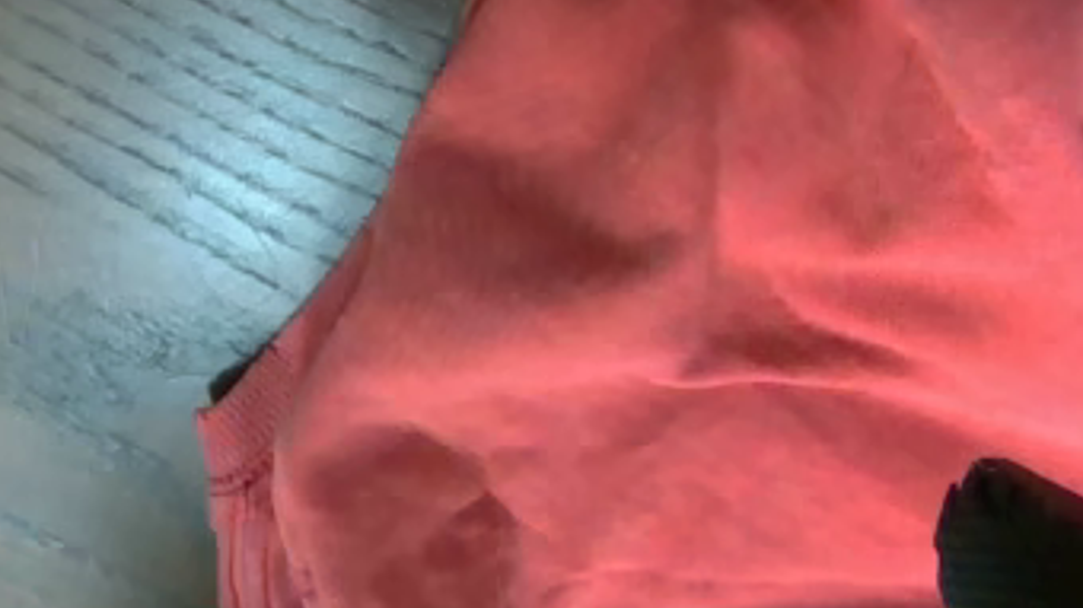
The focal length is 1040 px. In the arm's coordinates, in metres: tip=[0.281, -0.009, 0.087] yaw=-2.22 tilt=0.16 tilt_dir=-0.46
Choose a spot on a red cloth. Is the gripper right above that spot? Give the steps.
Red cloth: pixel (931, 167)
Where the gripper would land: (463, 208)
Gap right in the image ≈ 0.074 m
Gap up in the image ≈ 0.011 m
Image right, in the arm's axes = (cos(yaw), sin(yaw)) = (cos(-2.22), sin(-2.22)) = (-0.605, -0.797)
Image up, in the arm's axes = (-sin(yaw), cos(yaw)) = (0.797, -0.605)
Move = gap right · image right + gap up · image up = 0.074 · (-0.605, -0.797) + 0.011 · (0.797, -0.605) = (-0.036, -0.066) m
Goal = tip + move = (0.281, -0.009) + (-0.036, -0.066) = (0.245, -0.075) m
Length of the move = √((-0.036)² + (-0.066)²) = 0.075 m
Lined up (within 0.02 m)? 0.075 ≥ 0.02, so no
